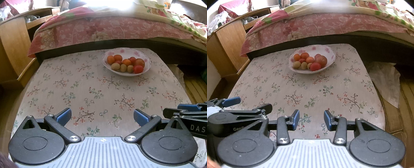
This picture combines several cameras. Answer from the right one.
[INFO] point (382,47) camera range: 38.4 cm
[INFO] the pale sheet at (385,80) vs point (317,98) farther: The pale sheet at (385,80)
[INFO] camera range to point (240,43): 71.8 cm
[INFO] camera range to point (251,19): 75.2 cm
[INFO] point (318,9) z distance from camera: 33.2 cm
[INFO] point (267,76)-point (257,103) closer to camera: Point (257,103)
